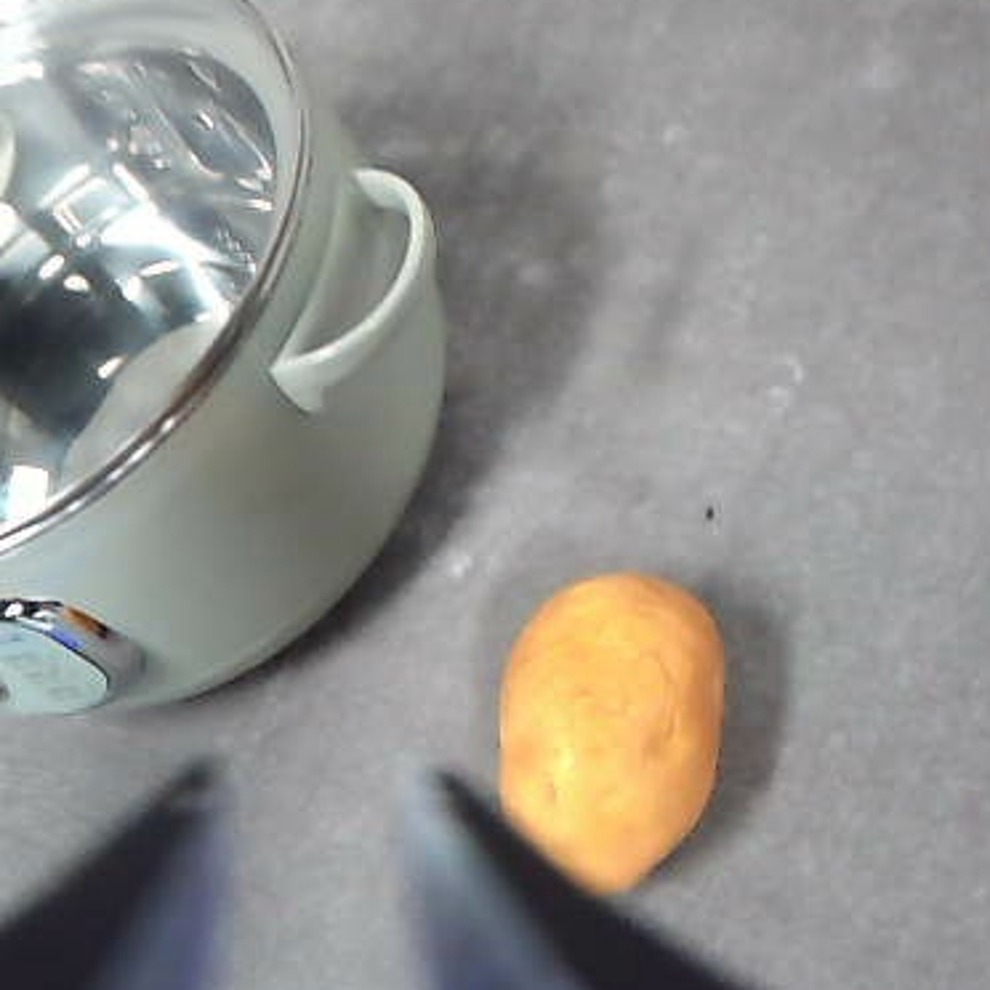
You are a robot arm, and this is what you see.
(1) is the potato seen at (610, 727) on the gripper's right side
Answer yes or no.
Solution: yes
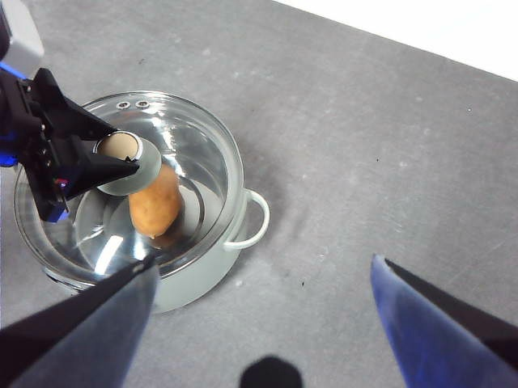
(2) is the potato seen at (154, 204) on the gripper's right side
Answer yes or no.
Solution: no
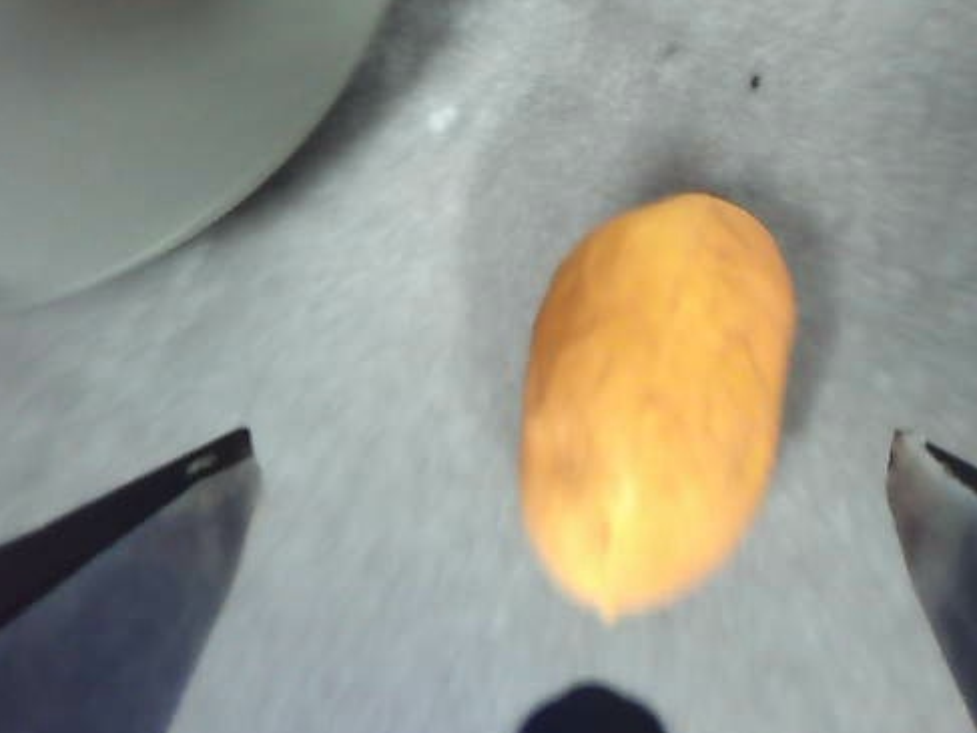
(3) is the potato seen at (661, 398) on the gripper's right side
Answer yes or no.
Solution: yes
